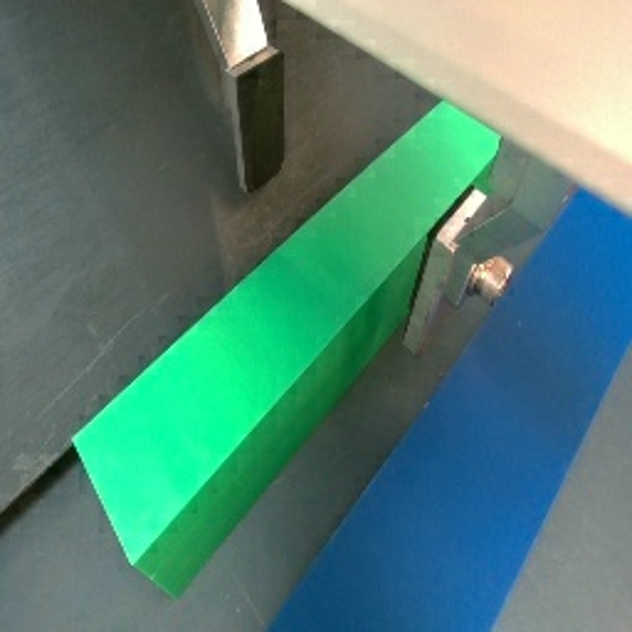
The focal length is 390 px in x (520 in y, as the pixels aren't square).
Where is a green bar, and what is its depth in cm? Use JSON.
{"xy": [188, 448], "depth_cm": 11.1}
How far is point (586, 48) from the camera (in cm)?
5.4
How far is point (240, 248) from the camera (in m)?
0.17
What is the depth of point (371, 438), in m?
0.15
